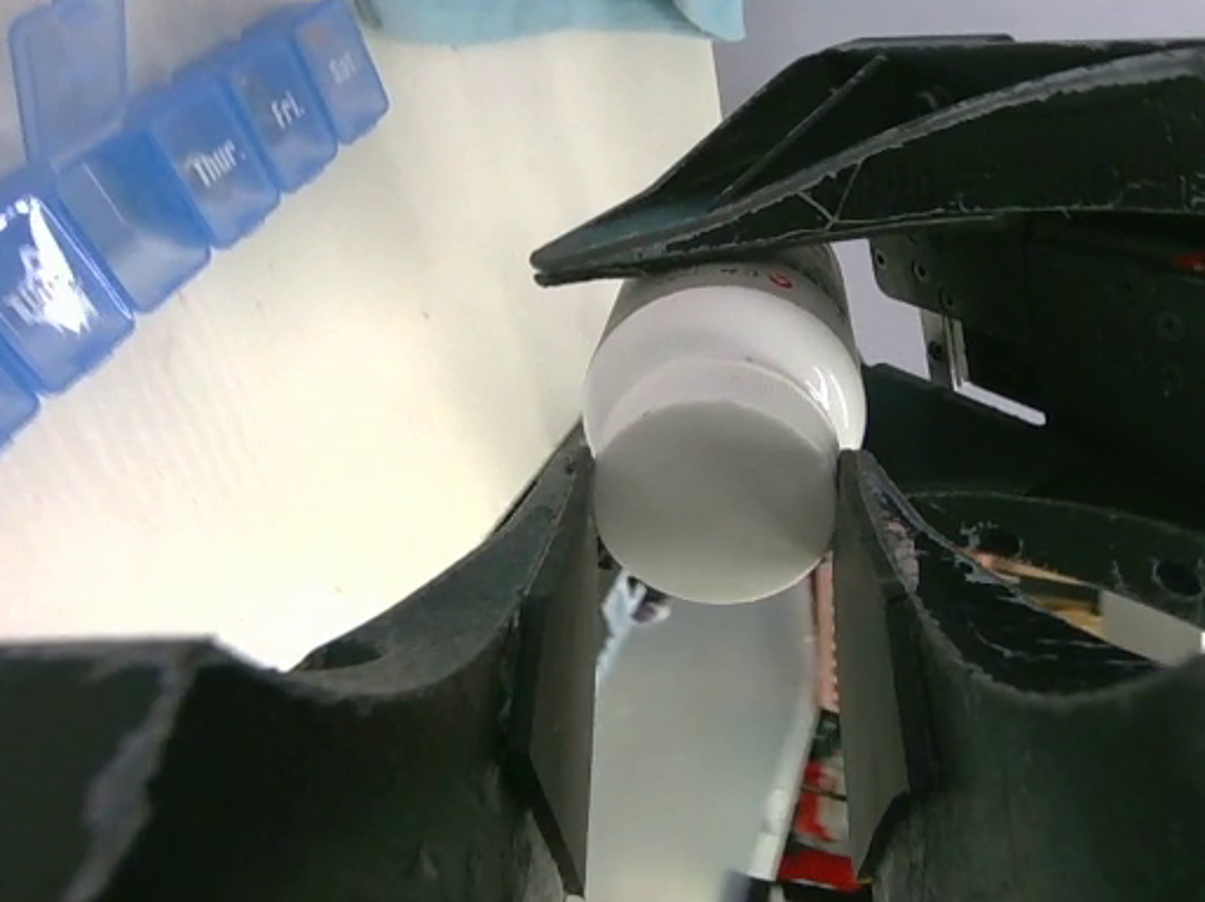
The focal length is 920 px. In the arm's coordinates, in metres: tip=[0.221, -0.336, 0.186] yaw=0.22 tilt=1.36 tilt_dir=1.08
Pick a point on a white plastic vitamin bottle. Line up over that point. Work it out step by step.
White plastic vitamin bottle: pixel (723, 385)
Going straight down, the gripper lands at: (51, 424)
Gap right in the picture ≈ -0.014 m (as if seen from straight overhead; perspective puts the point's pixel right of the landing spot)
Gap up in the picture ≈ 0.014 m
Picture right, in the arm's axes = (cos(yaw), sin(yaw)) = (cos(0.22), sin(0.22)) = (0.976, 0.218)
Picture up, in the arm's axes = (-sin(yaw), cos(yaw)) = (-0.218, 0.976)
Move = gap right × picture right + gap up × picture up = -0.014 × (0.976, 0.218) + 0.014 × (-0.218, 0.976) = (-0.017, 0.011) m
New position = tip + move = (0.221, -0.336) + (-0.017, 0.011) = (0.204, -0.325) m
Distance to move = √((-0.017)² + 0.011²) = 0.02025 m
Lined up before moving (within 0.02 m)? 0.02025 ≥ 0.02, so no
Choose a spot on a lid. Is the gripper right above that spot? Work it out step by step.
Lid: pixel (66, 41)
Going straight down, the gripper lands at: (51, 424)
Gap right in the picture ≈ -0.008 m
Gap up in the picture ≈ 0.079 m
Picture right, in the arm's axes = (cos(yaw), sin(yaw)) = (cos(0.22), sin(0.22)) = (0.976, 0.218)
Picture up, in the arm's axes = (-sin(yaw), cos(yaw)) = (-0.218, 0.976)
Move = gap right × picture right + gap up × picture up = -0.008 × (0.976, 0.218) + 0.079 × (-0.218, 0.976) = (-0.025, 0.075) m
New position = tip + move = (0.221, -0.336) + (-0.025, 0.075) = (0.196, -0.261) m
Distance to move = √((-0.025)² + 0.075²) = 0.079 m
Lined up (within 0.02 m)? 0.079 ≥ 0.02, so no
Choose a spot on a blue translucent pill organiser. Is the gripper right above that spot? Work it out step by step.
Blue translucent pill organiser: pixel (144, 181)
Going straight down, the gripper lands at: (51, 424)
Gap right in the picture ≈ 0.025 m
Gap up in the picture ≈ 0.056 m
Picture right, in the arm's axes = (cos(yaw), sin(yaw)) = (cos(0.22), sin(0.22)) = (0.976, 0.218)
Picture up, in the arm's axes = (-sin(yaw), cos(yaw)) = (-0.218, 0.976)
Move = gap right × picture right + gap up × picture up = 0.025 × (0.976, 0.218) + 0.056 × (-0.218, 0.976) = (0.012, 0.060) m
New position = tip + move = (0.221, -0.336) + (0.012, 0.060) = (0.233, -0.276) m
Distance to move = √(0.012² + 0.060²) = 0.061 m
Lined up (within 0.02 m)? 0.061 ≥ 0.02, so no
